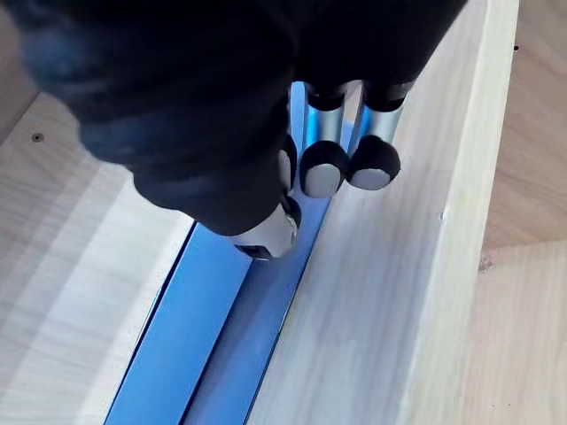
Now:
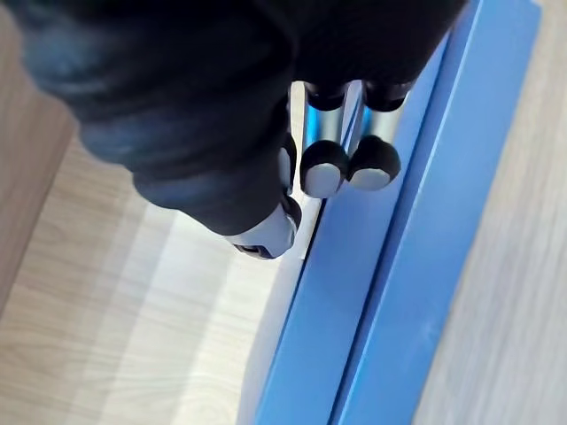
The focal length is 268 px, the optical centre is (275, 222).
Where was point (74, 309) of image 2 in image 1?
out of view
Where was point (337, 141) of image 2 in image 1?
on the gripper
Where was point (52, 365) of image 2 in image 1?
out of view
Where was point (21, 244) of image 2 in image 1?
out of view
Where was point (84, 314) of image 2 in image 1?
out of view
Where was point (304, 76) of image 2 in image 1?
on the gripper
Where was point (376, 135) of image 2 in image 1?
on the gripper
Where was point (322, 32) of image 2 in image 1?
on the gripper
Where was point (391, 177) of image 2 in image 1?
on the gripper
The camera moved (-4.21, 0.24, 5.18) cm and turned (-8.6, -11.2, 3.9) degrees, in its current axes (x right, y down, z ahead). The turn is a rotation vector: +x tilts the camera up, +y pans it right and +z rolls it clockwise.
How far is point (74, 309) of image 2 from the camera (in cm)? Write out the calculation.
Match in image 1: out of view, so can't triangulate
Depth by eye ≈ 28.5 cm
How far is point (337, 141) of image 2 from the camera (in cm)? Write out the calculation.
Match in image 1: it moves with the camera, so can't triangulate
Depth by eye ≈ 11.9 cm
